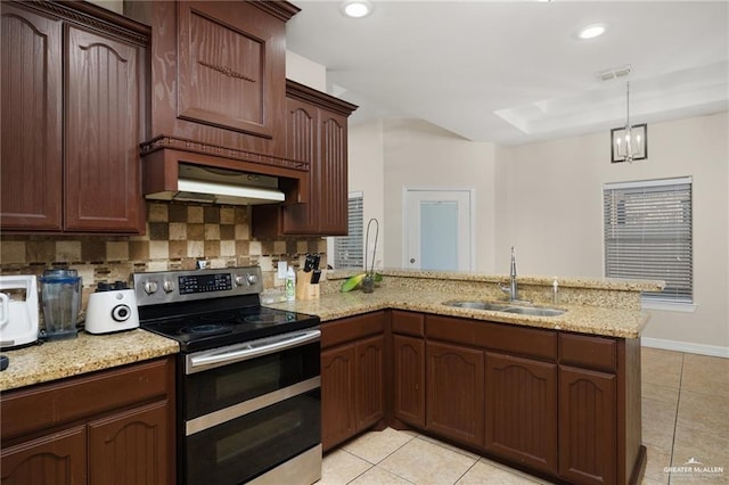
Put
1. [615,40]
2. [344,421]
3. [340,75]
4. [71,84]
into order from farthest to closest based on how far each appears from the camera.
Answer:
[340,75]
[615,40]
[344,421]
[71,84]

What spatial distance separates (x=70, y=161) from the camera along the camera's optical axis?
1606 mm

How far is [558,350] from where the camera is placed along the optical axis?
1.93m

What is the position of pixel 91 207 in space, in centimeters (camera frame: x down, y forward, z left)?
(-15, 167, 117)

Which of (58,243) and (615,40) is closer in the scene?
(58,243)

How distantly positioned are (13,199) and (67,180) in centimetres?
19

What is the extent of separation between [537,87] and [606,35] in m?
0.89

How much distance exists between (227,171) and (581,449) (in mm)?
2238

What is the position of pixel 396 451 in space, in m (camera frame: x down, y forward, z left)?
(1.27, 2.36, -0.20)

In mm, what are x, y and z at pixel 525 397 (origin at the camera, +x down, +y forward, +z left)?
(819, 2047, -849)

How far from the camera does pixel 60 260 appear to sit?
1780 mm

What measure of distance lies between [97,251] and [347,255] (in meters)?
4.32

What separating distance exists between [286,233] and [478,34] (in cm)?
184

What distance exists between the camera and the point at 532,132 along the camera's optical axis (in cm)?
496

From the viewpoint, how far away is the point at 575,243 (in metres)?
5.09

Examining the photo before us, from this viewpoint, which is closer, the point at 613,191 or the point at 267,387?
the point at 267,387

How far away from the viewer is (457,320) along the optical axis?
228 cm

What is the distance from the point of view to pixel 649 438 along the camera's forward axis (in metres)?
2.50

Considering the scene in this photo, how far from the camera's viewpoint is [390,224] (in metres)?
5.51

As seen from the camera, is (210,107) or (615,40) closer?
(210,107)

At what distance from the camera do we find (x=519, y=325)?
2.04 metres

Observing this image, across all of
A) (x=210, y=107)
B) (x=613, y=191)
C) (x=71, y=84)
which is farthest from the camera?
(x=613, y=191)

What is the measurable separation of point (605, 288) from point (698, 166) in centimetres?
317
